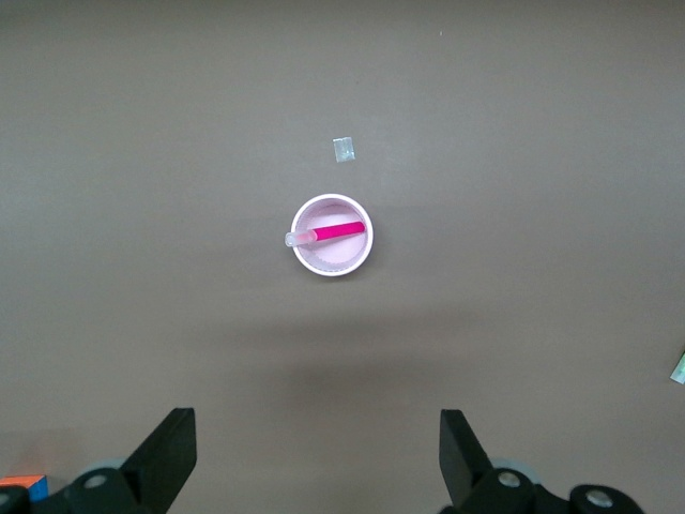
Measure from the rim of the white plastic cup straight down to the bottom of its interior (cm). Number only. 8
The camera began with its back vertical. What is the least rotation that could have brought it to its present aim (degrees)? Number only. 85
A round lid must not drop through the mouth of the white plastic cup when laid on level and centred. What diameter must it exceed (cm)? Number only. 8
